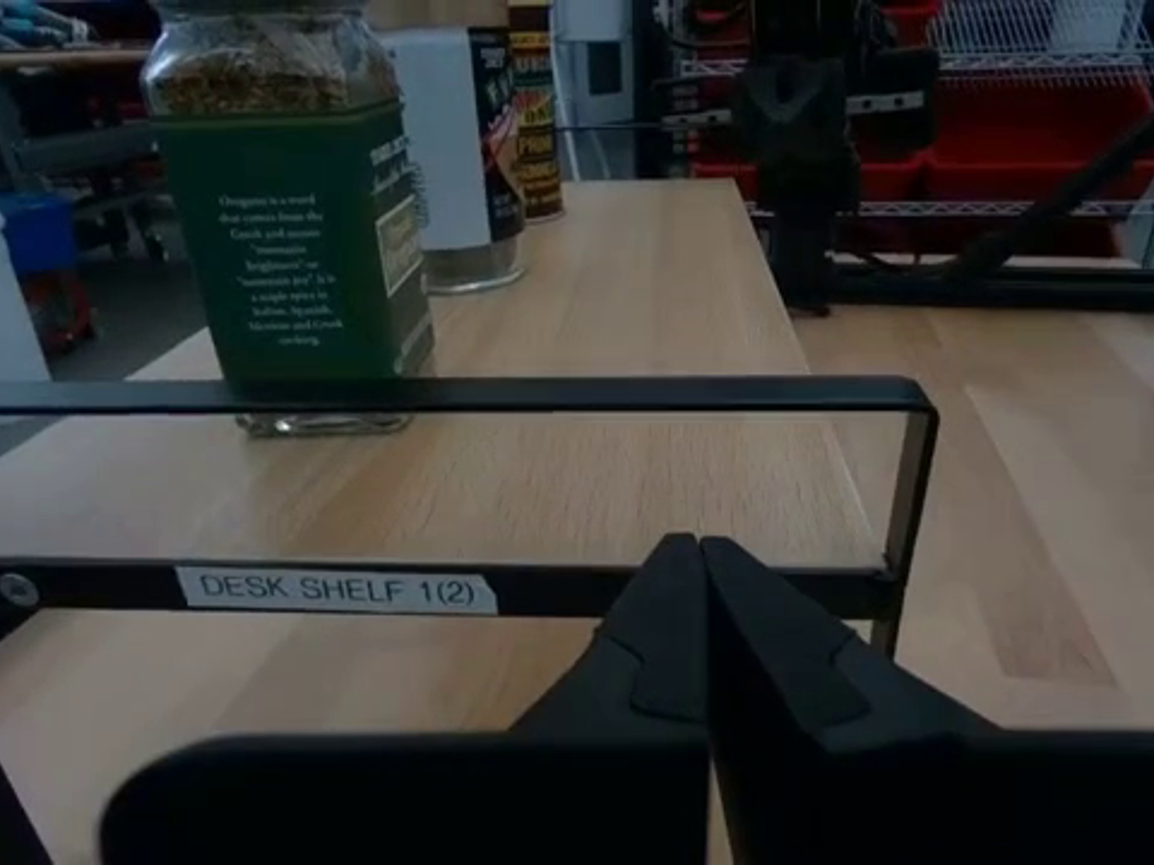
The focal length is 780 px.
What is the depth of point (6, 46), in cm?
270.4
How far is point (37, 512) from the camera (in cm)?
16.4
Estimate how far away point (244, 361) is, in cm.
17.6
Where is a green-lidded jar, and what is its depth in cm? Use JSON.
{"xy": [270, 73], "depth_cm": 15.1}
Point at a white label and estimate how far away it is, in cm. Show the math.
Pixel: (215, 587)
Edge pixels: (180, 585), (493, 596)
Size in the image = sqrt((493 - 180)^2 + (596 - 585)^2) = 313 px
Real size ≈ 6.1 cm
Distance = focal length * real size / size in the image = 780 * 6.1 / 313 = 15.2 cm
